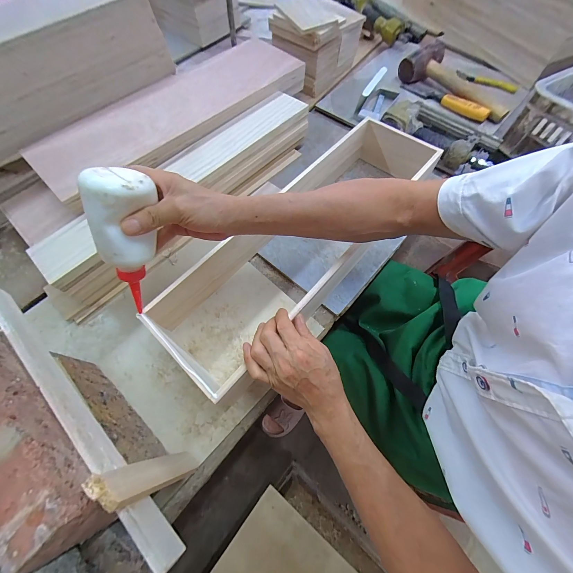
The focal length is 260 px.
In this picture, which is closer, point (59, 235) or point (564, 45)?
point (59, 235)

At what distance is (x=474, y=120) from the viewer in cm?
61.5

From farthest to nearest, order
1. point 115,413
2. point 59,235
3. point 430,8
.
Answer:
point 430,8 → point 59,235 → point 115,413

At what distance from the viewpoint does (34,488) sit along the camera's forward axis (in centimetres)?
16.9

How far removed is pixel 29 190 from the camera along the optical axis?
490 mm

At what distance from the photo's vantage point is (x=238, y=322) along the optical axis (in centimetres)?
43.8

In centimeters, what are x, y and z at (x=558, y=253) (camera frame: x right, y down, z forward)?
(21.2, -2.6, 20.1)

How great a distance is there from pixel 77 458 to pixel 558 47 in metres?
1.085

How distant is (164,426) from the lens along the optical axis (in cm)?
36.9

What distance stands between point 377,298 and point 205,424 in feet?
1.213

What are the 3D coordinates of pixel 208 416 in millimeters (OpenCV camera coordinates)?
(-114, 189, 374)

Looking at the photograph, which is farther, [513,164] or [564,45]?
[564,45]

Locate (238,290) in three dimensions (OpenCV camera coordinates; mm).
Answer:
(-86, 8, 458)

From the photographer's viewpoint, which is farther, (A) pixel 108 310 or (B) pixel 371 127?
(B) pixel 371 127

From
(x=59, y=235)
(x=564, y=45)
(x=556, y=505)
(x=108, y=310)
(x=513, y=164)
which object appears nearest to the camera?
(x=556, y=505)

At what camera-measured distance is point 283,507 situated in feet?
1.684

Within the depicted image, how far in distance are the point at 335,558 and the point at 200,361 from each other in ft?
1.498

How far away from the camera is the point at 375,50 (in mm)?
784

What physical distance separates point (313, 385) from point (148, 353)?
11.08 inches

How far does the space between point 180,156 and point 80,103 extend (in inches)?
10.69

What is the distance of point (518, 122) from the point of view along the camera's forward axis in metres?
0.565

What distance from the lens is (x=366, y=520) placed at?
265mm

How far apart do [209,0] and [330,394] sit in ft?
3.265
